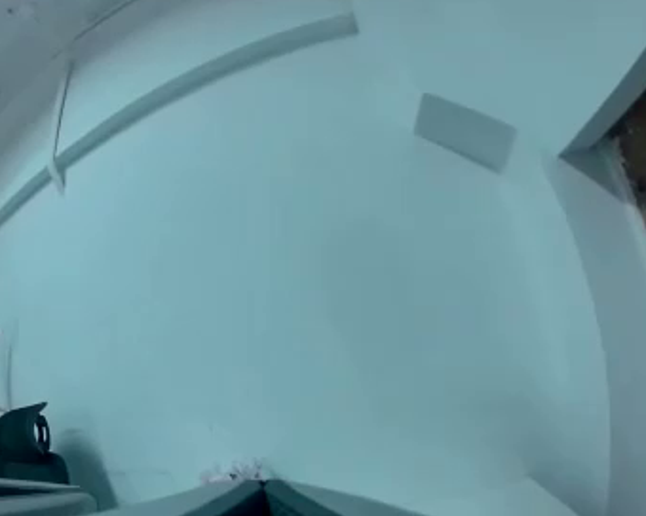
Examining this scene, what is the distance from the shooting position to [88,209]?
3.002 feet

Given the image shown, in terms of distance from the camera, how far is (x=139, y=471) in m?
0.574

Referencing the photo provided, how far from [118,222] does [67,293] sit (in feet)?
1.118

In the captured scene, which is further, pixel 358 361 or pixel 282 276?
pixel 282 276

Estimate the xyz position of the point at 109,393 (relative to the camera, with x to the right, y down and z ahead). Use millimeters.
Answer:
(-663, 397, 666)

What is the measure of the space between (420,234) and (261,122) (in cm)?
59.0

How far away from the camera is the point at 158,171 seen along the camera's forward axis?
2.966 ft

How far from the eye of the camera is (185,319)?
2.347ft

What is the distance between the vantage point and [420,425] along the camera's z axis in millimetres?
572

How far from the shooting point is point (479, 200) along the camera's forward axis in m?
0.736

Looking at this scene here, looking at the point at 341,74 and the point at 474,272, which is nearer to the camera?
the point at 474,272

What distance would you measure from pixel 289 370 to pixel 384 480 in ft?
1.136

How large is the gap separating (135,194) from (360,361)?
90.7cm

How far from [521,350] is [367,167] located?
0.585 meters

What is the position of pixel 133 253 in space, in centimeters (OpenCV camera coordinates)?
(-59.7, -4.3, 81.2)

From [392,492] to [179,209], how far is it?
0.975 meters

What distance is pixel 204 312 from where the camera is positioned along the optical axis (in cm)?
71.6

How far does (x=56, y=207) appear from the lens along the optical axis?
0.964 m

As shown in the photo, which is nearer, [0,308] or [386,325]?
[386,325]

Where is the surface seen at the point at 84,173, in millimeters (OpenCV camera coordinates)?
(-968, -423, 987)

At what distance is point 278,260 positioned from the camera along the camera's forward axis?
0.739m
